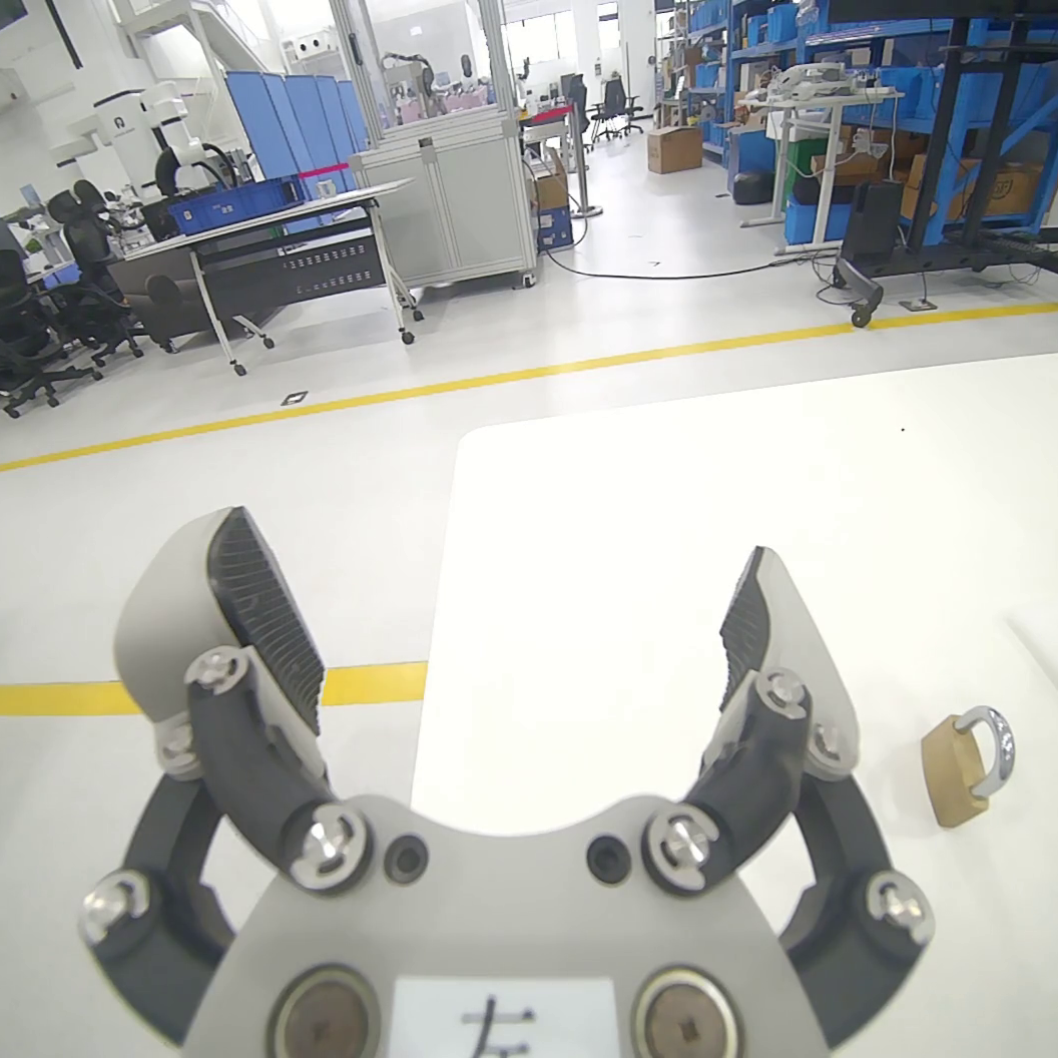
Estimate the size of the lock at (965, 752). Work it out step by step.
Physical size ≈ 4.3 cm
Endpoints: (951, 715), (986, 808)
Size in the image = √((986 - 951)² + (808 - 715)²) = 99 px
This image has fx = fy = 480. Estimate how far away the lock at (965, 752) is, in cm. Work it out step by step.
Distance = focal length × physical size / size in the image = 480 × 4.3 / 99 = 20.8 cm
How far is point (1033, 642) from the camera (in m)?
0.268
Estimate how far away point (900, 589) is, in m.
0.310
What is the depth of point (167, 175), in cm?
290.1
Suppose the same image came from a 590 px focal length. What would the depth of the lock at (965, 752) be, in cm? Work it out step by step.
Distance = focal length × physical size / size in the image = 590 × 4.3 / 99 = 25.6 cm
